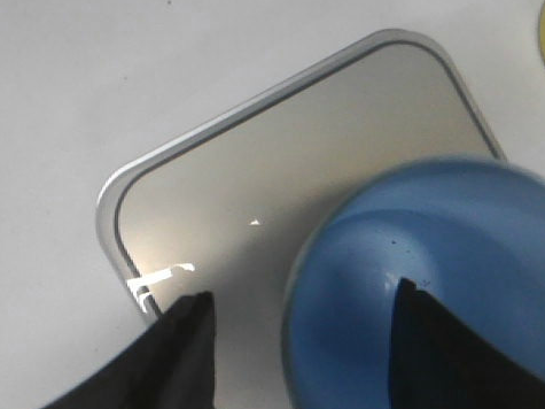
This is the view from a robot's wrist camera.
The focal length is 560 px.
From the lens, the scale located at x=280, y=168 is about 7.7 inches away.
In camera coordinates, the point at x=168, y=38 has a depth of 9.0 inches.
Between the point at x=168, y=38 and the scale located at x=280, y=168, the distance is 3.0 inches.
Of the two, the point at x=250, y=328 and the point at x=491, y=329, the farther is the point at x=250, y=328.
